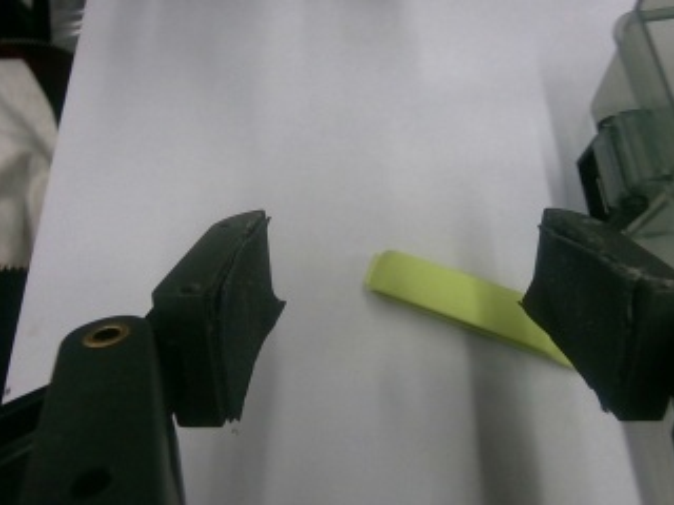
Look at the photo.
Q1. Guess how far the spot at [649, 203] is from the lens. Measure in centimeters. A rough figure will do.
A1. Roughly 10 cm

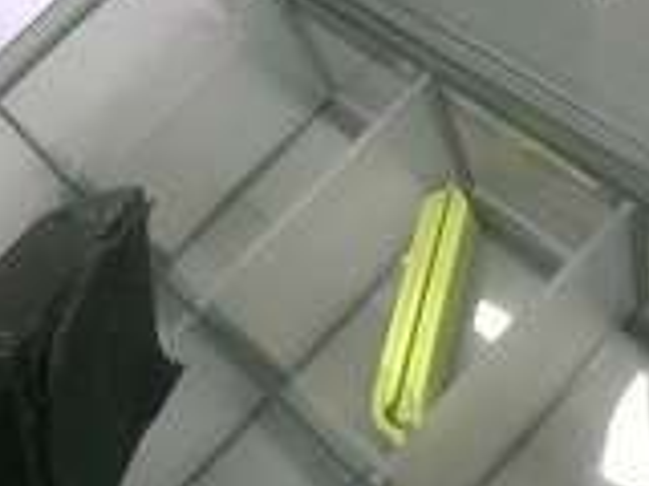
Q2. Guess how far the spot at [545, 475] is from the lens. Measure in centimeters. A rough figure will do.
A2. Roughly 17 cm

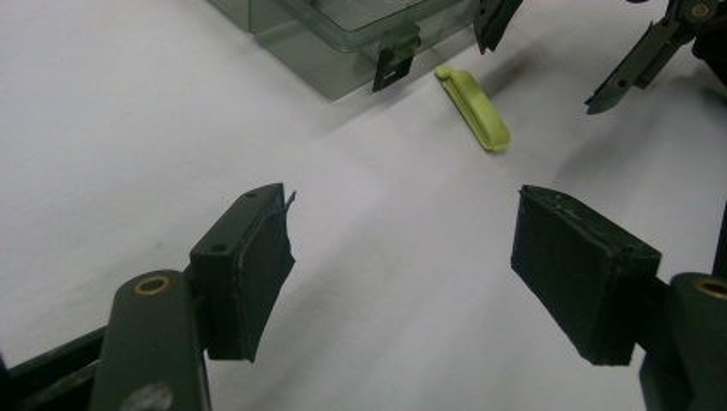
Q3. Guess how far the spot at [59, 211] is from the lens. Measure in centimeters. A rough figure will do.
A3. Roughly 13 cm

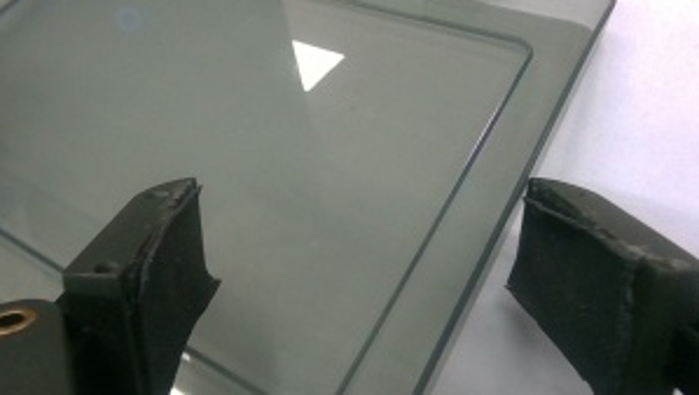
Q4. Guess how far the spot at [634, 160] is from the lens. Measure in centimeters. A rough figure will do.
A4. Roughly 12 cm

